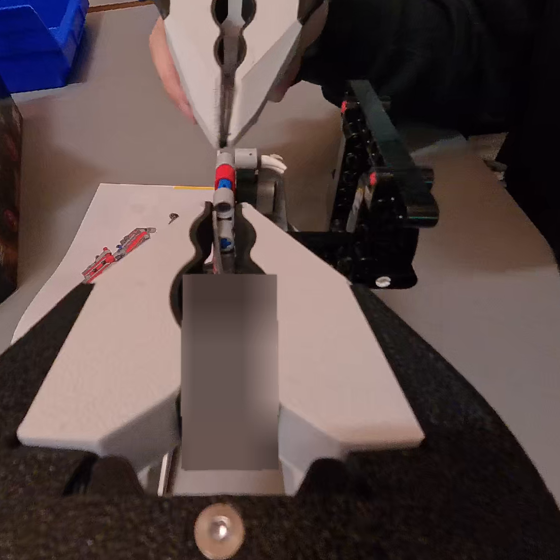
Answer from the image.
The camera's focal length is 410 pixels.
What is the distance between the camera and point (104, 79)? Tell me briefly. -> In this image, the depth of point (104, 79) is roughly 48.6 cm.
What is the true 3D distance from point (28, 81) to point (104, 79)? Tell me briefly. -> distance from point (28, 81) to point (104, 79) is roughly 9.4 cm
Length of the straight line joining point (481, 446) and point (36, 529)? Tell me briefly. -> The distance of point (481, 446) from point (36, 529) is about 6.4 cm.
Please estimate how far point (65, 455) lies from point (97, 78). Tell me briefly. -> Point (65, 455) and point (97, 78) are 55.8 cm apart.
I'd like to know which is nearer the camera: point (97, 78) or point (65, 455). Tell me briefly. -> Between point (97, 78) and point (65, 455), the one more in the foreground is point (65, 455).
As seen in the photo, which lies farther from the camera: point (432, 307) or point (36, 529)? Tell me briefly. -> Comparing point (36, 529) and point (432, 307), the more distant object is point (432, 307).
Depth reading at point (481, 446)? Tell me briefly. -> In this image, the depth of point (481, 446) is roughly 7.1 cm.
